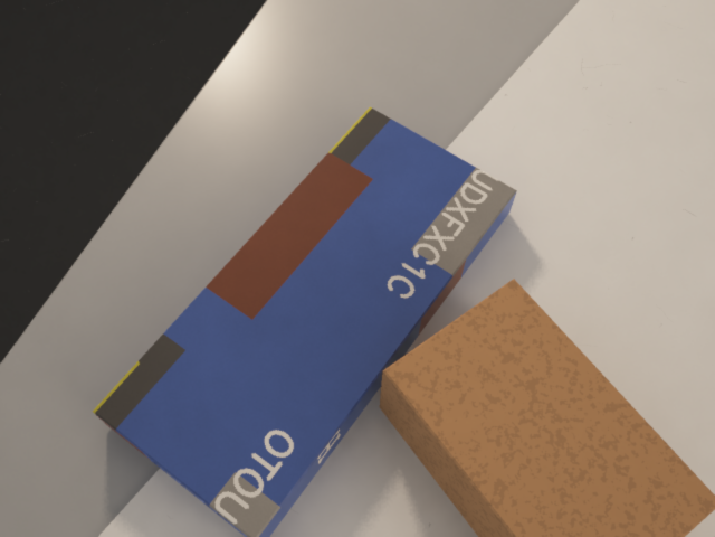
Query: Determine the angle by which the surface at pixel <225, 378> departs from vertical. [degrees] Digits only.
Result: 90
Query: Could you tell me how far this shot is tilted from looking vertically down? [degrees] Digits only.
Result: 27
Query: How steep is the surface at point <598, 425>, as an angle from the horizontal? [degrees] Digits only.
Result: 0
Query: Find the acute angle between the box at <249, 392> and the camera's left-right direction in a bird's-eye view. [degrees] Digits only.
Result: 54
